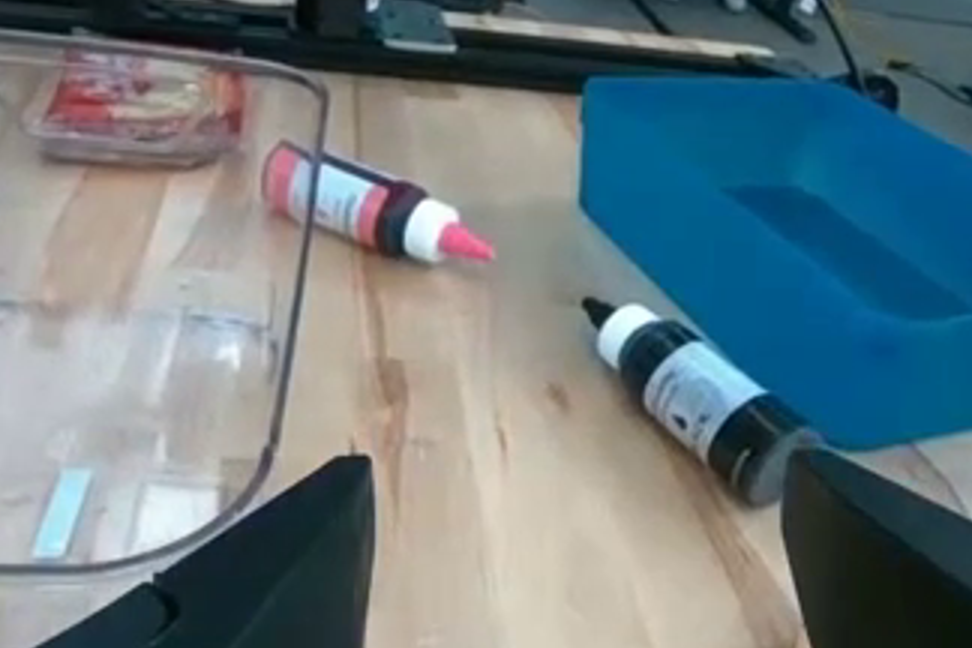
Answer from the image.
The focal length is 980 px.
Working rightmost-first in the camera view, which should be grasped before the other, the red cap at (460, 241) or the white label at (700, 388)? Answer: The white label
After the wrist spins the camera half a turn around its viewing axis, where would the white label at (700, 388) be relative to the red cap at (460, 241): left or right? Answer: Left
